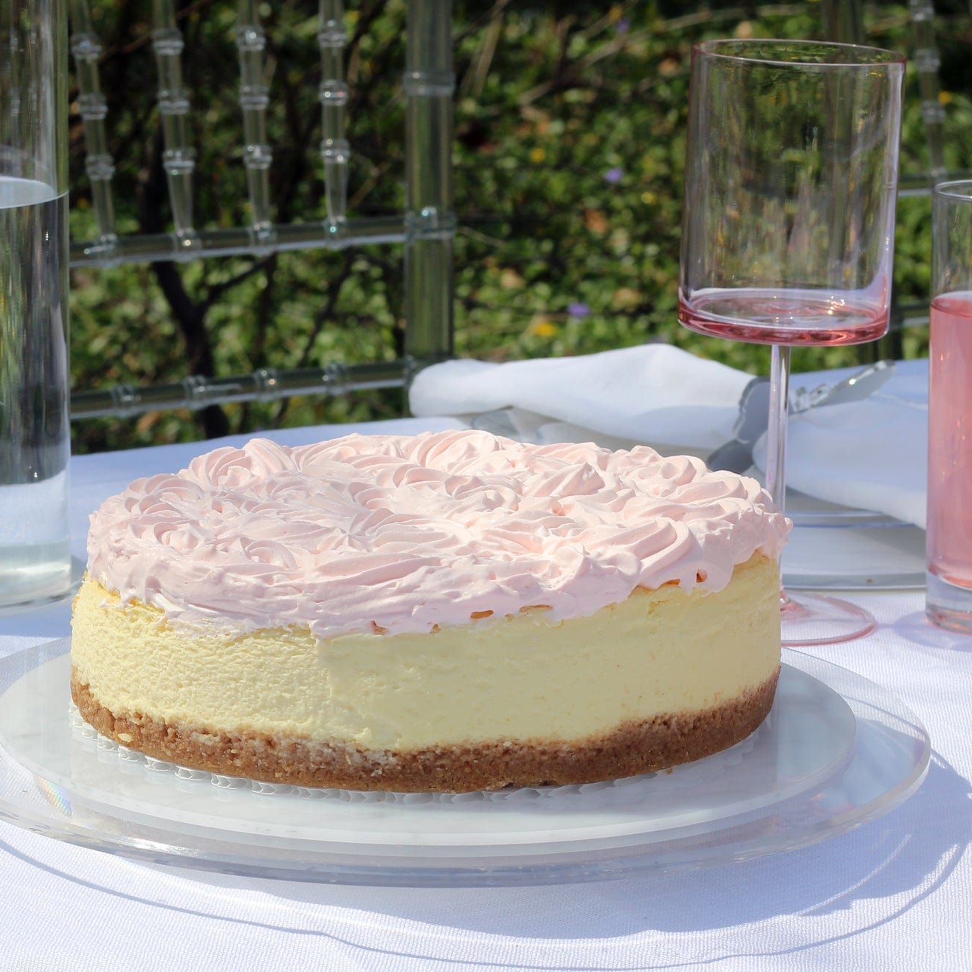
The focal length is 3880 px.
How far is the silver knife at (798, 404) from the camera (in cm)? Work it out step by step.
Opposite edges: (712, 468), (889, 360)
True span parallel to the image plane ~ 8.7 cm
Span in the image = sqrt((889 - 712)**2 + (468 - 360)**2) = 207 px
Distance = focal length * true span / span in the image = 3880 * 8.7 / 207 = 163.1 cm
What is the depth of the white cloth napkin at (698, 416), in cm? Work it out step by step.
Opposite edges: (412, 380), (927, 494)
True span parallel to the image plane ~ 22.6 cm
Span in the image = sqrt((927 - 412)**2 + (494 - 380)**2) = 527 px
Distance = focal length * true span / span in the image = 3880 * 22.6 / 527 = 166.4 cm
